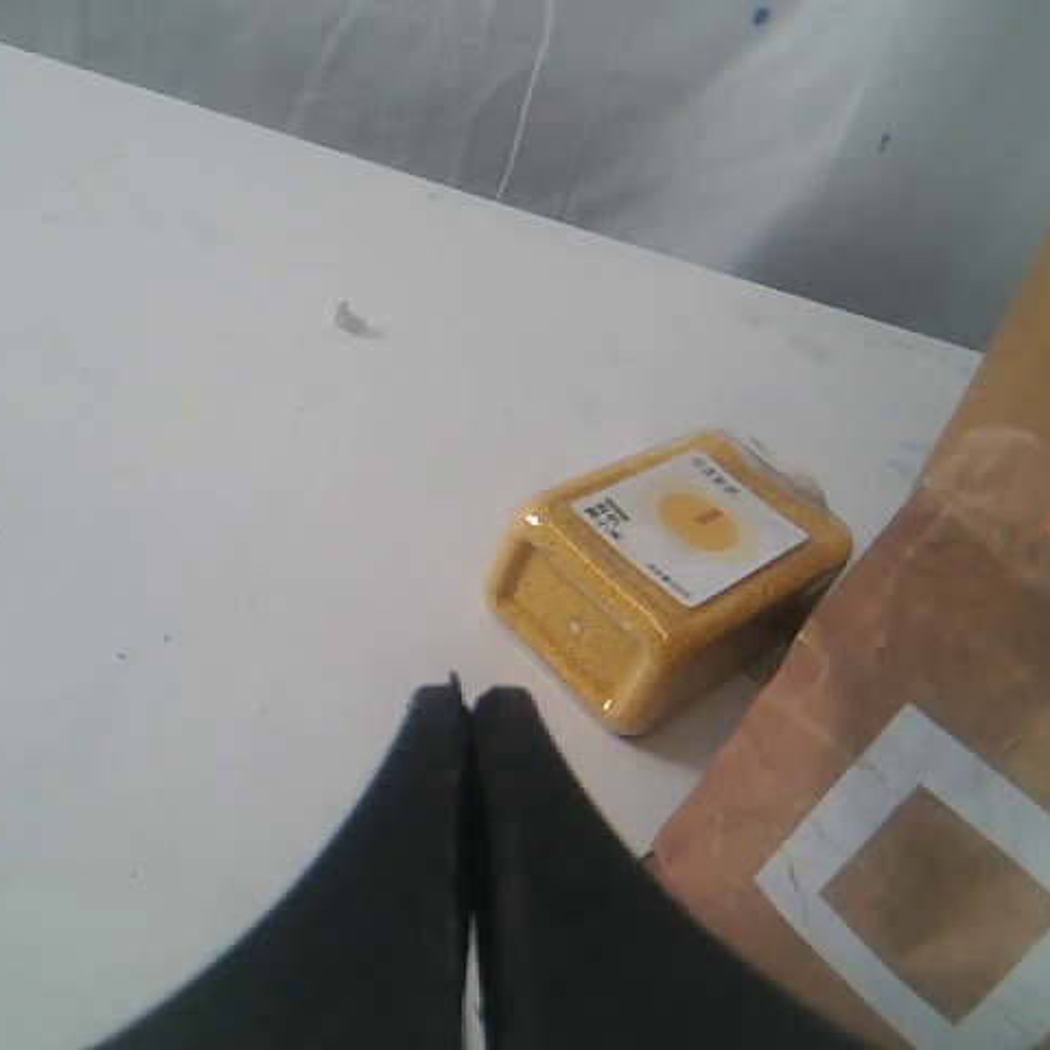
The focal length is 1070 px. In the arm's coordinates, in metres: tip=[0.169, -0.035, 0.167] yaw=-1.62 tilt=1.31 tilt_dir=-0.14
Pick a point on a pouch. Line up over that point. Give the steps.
Pouch: at (943, 810)
Going straight down, the gripper lands: below the image
Gap right in the image ≈ 0.145 m
Gap up in the image ≈ 0.081 m
Image right, in the arm's axes = (cos(yaw), sin(yaw)) = (cos(-1.62), sin(-1.62)) = (-0.049, -0.999)
Image up, in the arm's axes = (-sin(yaw), cos(yaw)) = (0.999, -0.049)
Move = gap right × image right + gap up × image up = 0.145 × (-0.049, -0.999) + 0.081 × (0.999, -0.049) = (0.074, -0.149) m
New position = tip + move = (0.169, -0.035) + (0.074, -0.149) = (0.243, -0.184) m
Distance to move = √(0.074² + (-0.149)²) = 0.166 m
Lined up already (within 0.02 m)? 0.166 ≥ 0.02, so no
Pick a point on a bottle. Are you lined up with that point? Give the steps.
Bottle: at (668, 572)
Going straight down, the gripper lands: below the image
Gap right in the image ≈ 0.118 m
Gap up in the image ≈ 0.203 m
Image right, in the arm's axes = (cos(yaw), sin(yaw)) = (cos(-1.62), sin(-1.62)) = (-0.049, -0.999)
Image up, in the arm's axes = (-sin(yaw), cos(yaw)) = (0.999, -0.049)
Move = gap right × image right + gap up × image up = 0.118 × (-0.049, -0.999) + 0.203 × (0.999, -0.049) = (0.197, -0.128) m
New position = tip + move = (0.169, -0.035) + (0.197, -0.128) = (0.366, -0.163) m
Distance to move = √(0.197² + (-0.128)²) = 0.235 m
Lined up (within 0.02 m)? 0.235 ≥ 0.02, so no
